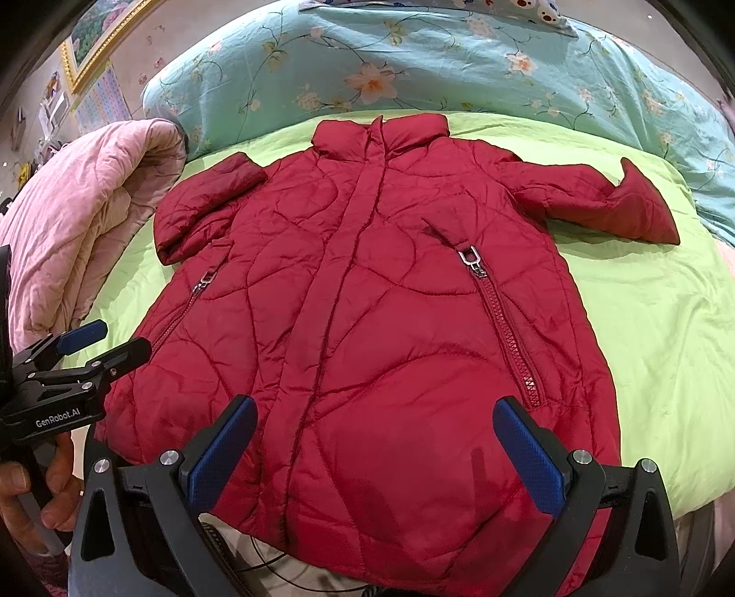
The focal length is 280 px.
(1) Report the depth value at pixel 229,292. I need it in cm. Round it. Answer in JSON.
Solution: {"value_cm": 29}
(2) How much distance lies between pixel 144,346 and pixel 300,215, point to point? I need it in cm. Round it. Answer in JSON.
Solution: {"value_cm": 27}
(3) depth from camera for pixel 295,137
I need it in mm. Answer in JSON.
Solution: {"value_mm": 544}
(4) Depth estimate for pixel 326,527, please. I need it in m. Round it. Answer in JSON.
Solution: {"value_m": 0.14}
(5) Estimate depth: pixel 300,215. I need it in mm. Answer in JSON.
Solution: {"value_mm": 358}
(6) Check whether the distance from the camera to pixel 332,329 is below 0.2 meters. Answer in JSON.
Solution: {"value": false}
